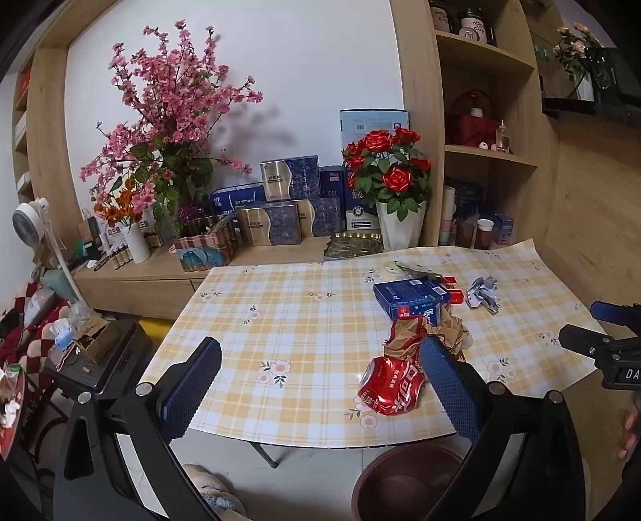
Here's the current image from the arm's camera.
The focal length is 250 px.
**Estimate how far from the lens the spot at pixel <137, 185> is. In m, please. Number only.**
0.864

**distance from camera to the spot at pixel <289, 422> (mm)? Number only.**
338

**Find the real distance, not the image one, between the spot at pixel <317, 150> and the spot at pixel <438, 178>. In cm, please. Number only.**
53.8

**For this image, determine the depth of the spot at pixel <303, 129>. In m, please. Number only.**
0.925

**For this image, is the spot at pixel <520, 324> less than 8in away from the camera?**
No.

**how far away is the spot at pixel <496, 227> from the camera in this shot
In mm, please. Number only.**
815

